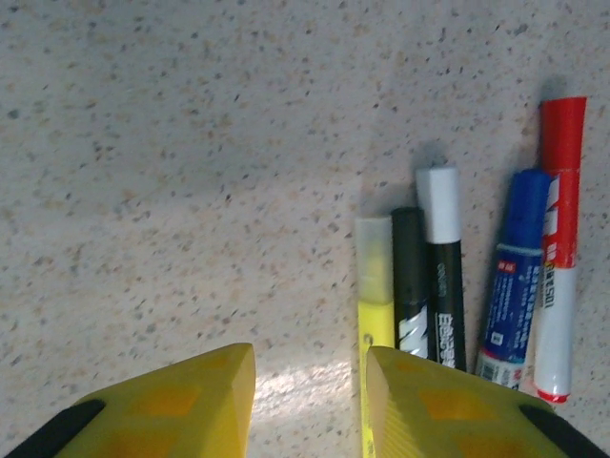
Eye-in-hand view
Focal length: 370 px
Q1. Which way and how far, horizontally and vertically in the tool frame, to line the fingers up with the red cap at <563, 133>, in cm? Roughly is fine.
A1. Right by 11 cm, up by 4 cm

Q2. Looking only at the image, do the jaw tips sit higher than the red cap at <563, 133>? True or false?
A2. False

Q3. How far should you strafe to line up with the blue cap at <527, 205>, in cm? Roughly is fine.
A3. Right by 9 cm

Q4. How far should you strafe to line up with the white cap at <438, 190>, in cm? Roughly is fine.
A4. Right by 5 cm

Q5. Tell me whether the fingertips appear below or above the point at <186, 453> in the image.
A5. Above

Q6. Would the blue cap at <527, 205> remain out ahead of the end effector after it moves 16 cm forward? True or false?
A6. False

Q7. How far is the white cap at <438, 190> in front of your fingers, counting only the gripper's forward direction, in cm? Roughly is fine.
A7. 7 cm

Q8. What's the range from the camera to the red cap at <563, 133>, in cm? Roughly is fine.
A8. 16 cm

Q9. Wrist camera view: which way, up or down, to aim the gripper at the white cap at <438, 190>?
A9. Up

